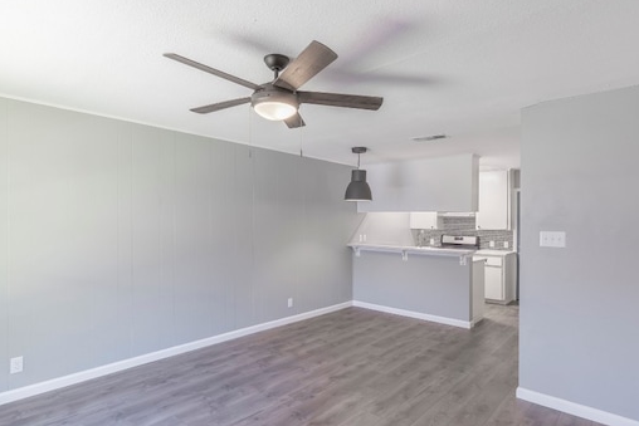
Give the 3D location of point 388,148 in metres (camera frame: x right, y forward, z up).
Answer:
(0.94, 4.93, 0.88)

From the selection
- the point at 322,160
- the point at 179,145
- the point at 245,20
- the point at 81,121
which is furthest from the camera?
the point at 322,160

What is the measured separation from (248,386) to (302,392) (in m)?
0.50

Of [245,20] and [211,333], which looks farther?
[211,333]

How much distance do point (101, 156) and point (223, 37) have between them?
84.5 inches

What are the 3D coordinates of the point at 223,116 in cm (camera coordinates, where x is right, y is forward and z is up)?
(-92, 343, 93)

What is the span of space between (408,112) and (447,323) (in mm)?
3262

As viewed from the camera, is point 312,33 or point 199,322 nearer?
point 312,33

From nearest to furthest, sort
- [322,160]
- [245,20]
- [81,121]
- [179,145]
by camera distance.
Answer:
[245,20] < [81,121] < [179,145] < [322,160]

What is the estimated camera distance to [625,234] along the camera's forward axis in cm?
259

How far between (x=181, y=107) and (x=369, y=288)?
13.7ft

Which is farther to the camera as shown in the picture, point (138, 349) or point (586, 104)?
point (138, 349)

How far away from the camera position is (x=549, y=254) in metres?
2.92

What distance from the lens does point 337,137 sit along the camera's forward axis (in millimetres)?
4275

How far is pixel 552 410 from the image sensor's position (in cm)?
284

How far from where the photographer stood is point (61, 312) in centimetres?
312

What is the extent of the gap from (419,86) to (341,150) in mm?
2476

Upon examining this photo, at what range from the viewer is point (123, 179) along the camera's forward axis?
11.5 ft

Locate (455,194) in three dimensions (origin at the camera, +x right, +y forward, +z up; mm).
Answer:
(1950, 5140, 269)

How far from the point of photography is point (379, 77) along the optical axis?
2.48 m

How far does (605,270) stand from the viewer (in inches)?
105

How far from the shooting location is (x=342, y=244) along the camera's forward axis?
6062 millimetres

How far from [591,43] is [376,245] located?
4.24m
